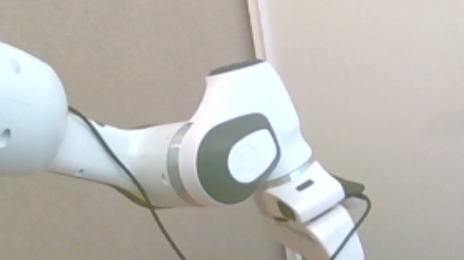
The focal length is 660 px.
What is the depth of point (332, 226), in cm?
72.4
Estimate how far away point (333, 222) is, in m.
0.72
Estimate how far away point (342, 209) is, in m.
0.73
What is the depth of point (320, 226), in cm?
72.2
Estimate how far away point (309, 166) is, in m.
0.76
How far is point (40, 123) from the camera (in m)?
0.51
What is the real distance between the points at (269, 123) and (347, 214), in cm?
13.3
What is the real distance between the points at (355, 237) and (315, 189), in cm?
7.0
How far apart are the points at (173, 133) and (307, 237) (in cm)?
19.8
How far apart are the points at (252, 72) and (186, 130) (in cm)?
9.6
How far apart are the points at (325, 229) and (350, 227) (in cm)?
3.0
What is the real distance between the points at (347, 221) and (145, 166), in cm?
22.7
